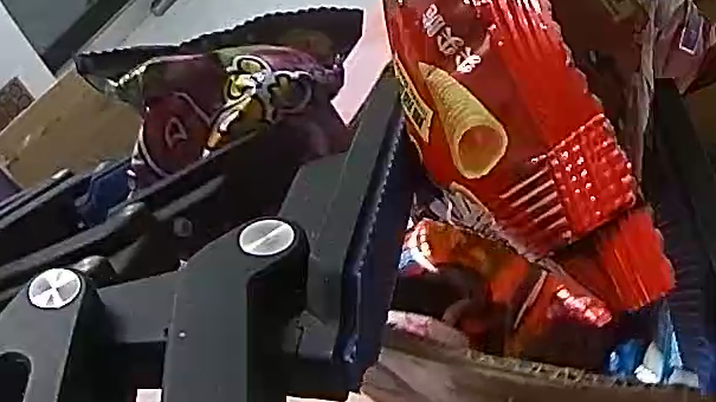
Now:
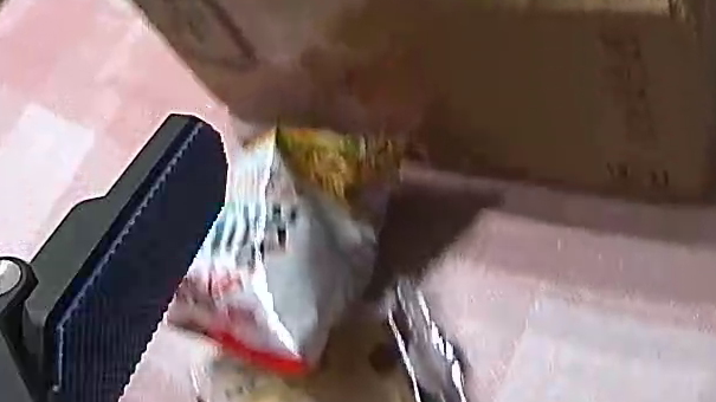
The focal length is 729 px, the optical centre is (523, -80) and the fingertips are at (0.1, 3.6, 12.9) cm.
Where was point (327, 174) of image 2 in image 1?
out of view
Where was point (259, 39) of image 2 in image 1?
[424, 388]
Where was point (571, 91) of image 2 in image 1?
out of view
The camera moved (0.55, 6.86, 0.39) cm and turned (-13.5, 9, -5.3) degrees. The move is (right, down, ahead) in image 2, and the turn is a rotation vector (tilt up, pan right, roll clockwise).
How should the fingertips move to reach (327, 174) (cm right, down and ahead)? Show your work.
In image 1: out of view, so can't triangulate
Depth by eye ~ 23.3 cm
Right of the camera ~ -6.8 cm
Down from the camera ~ 8.7 cm
From the fingertips = (right, down, depth) - fingertips = (-6.8, 8.7, 23.3) - (0.1, 3.6, 12.9) = (-6.9, 5.1, 10.4) cm
If I closed now, would that point be between the fingertips? no
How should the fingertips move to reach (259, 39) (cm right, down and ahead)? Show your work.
In image 1: (424, 388)
Lens distortion: too large to triangulate
Depth by eye ~ 24.7 cm
Right of the camera ~ -9.5 cm
Down from the camera ~ 4.3 cm
From the fingertips = (right, down, depth) - fingertips = (-9.5, 4.3, 24.7) - (0.1, 3.6, 12.9) = (-9.6, 0.7, 11.8) cm
If I closed now, would that point be between the fingertips? no
